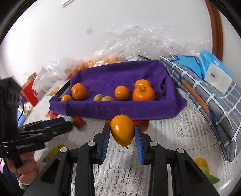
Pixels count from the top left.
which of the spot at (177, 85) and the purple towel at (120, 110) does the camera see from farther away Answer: The spot at (177, 85)
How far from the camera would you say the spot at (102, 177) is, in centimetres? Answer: Roughly 10.0 cm
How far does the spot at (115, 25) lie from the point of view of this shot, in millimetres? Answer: Roughly 343 mm
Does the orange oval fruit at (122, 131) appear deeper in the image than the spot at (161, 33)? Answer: No
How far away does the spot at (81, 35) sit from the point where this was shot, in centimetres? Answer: Roughly 39.1 cm
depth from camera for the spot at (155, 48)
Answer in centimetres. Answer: Roughly 34.1 cm
